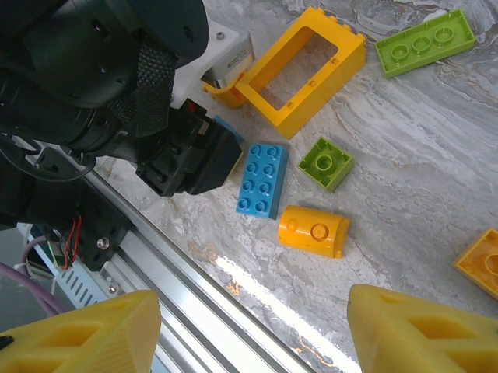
To slide the long green lego located at column 425, row 43 horizontally in the image until it touches the long blue lego located at column 263, row 179, which way does the long green lego located at column 425, row 43 move, left or right? left
If the long green lego located at column 425, row 43 were nudged slightly leftward in the image, would it get farther sideways from the rounded orange lego located at column 312, row 230? no
If I slice the image with a vertical cut through the gripper, which piece, left or right, would not contain the rounded orange lego located at column 312, row 230? left
